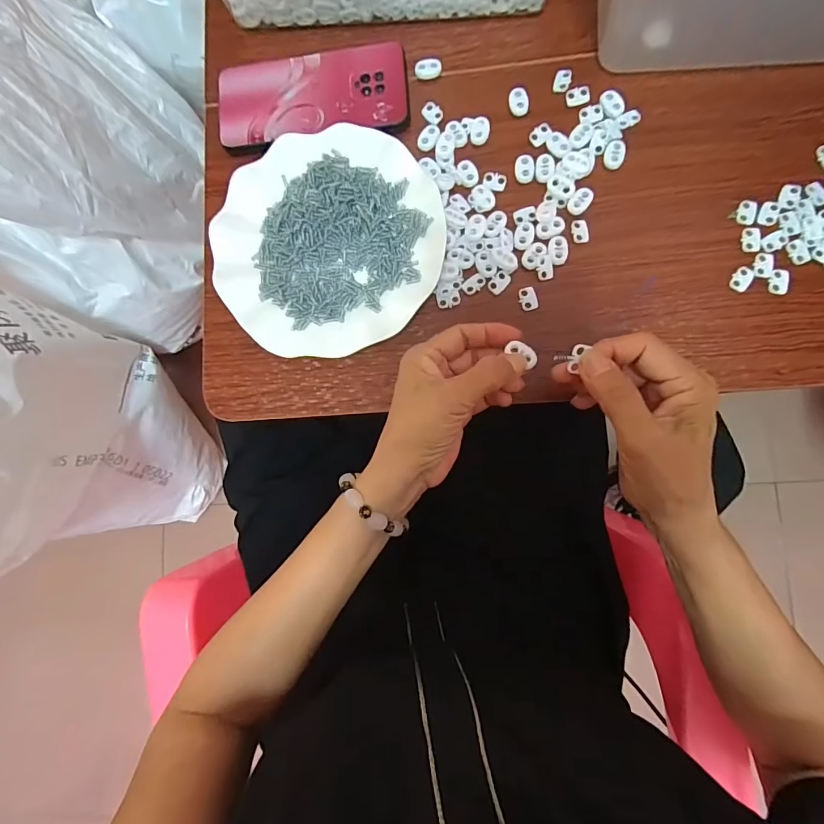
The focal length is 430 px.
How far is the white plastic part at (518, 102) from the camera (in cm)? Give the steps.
Edge pixels: (518, 87), (518, 117)
True span across the view ≈ 2.6 cm
Span in pixels = 117 − 87 = 30 px
Distance = focal length × true span ÷ span in pixels = 430 × 2.6 ÷ 30 = 37.3 cm
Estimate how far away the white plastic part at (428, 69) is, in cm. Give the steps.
Edge pixels: (414, 69), (442, 69)
True span across the view ≈ 2.4 cm
Span in pixels = 442 − 414 = 28 px
Distance = focal length × true span ÷ span in pixels = 430 × 2.4 ÷ 28 = 36.9 cm
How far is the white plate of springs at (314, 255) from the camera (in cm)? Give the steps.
Edge pixels: (209, 240), (446, 240)
True span across the view ≈ 19.3 cm
Span in pixels = 446 − 209 = 237 px
Distance = focal length × true span ÷ span in pixels = 430 × 19.3 ÷ 237 = 35.0 cm
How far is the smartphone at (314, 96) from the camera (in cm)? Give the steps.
Edge pixels: (218, 109), (406, 84)
True span across the view ≈ 16.4 cm
Span in pixels = √((406 − 218)² + (109 − 84)²) = 190 px
Distance = focal length × true span ÷ span in pixels = 430 × 16.4 ÷ 190 = 37.1 cm
